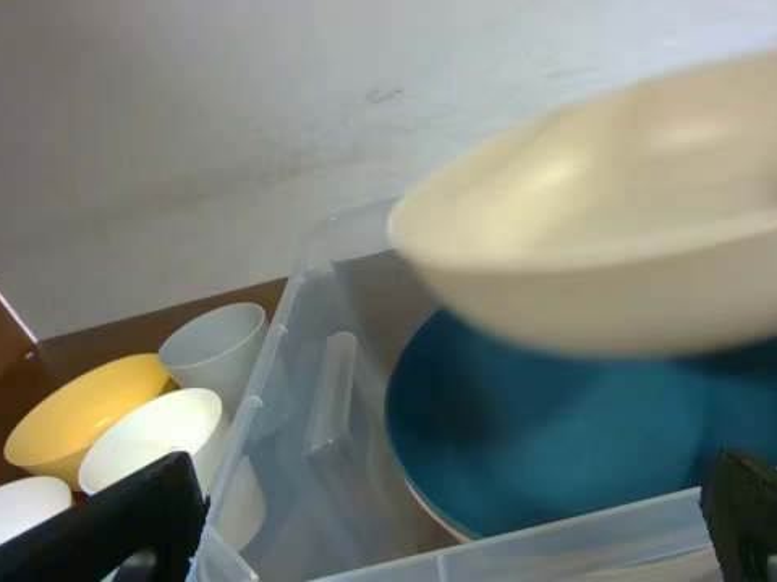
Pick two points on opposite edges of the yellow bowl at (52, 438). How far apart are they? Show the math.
Actual span ≈ 11.6 cm
Edges: (33, 472), (140, 354)
Span in pixels = √((140 - 33)² + (472 - 354)²) = 159 px
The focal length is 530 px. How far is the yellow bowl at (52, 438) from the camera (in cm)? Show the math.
Distance = focal length × actual span / span in pixels = 530 × 11.6 / 159 = 38.7 cm
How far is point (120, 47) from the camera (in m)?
0.52
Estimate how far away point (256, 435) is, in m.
0.19
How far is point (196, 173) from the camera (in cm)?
58.0
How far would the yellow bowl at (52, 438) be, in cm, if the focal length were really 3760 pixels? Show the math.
Distance = focal length × actual span / span in pixels = 3760 × 11.6 / 159 = 274.3 cm
